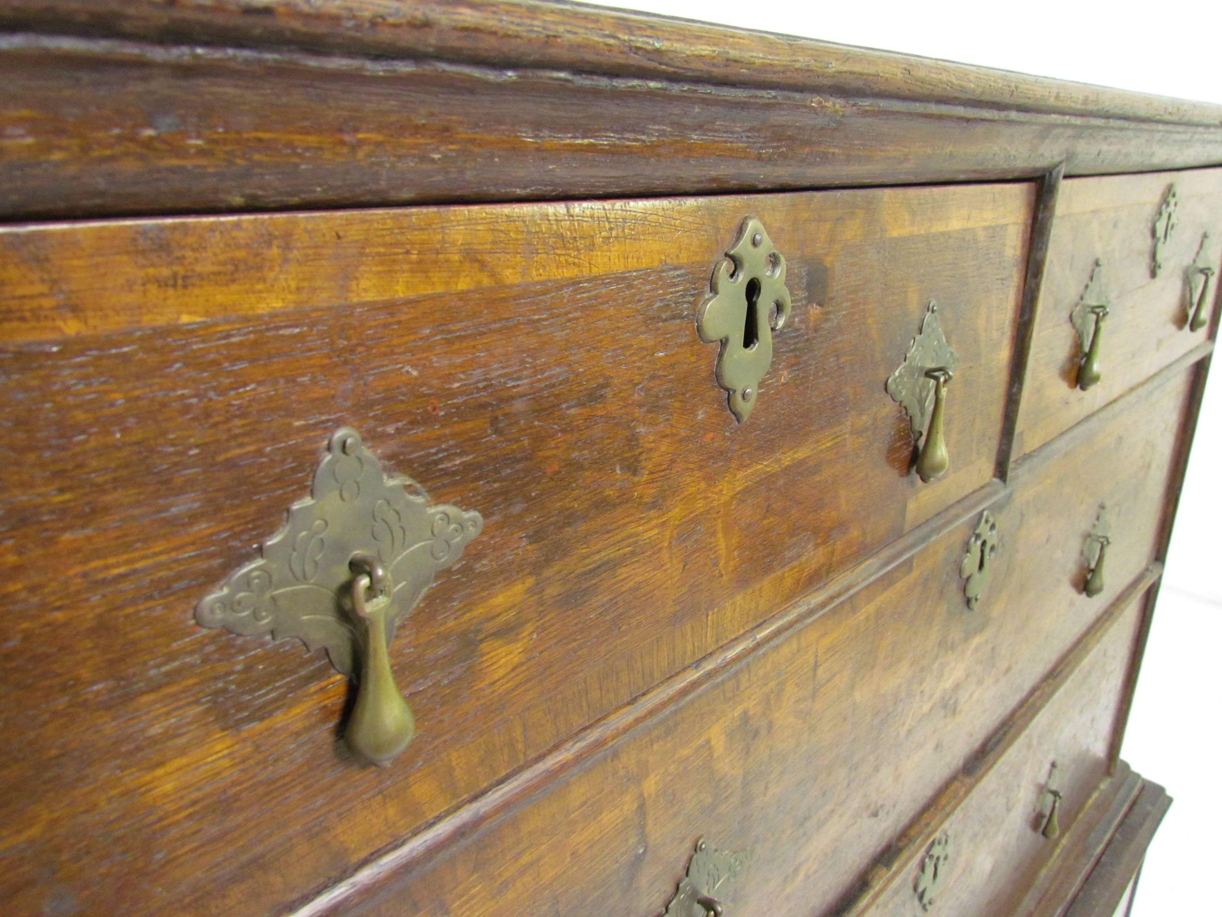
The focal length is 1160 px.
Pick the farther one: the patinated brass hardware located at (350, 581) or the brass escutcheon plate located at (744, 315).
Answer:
The brass escutcheon plate.
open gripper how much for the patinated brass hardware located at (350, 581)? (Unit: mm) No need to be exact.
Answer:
Roughly 49 mm.
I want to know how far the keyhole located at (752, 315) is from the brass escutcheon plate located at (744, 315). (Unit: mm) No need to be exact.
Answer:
Roughly 4 mm.
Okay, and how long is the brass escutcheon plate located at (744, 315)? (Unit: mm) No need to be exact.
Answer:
Roughly 68 mm.
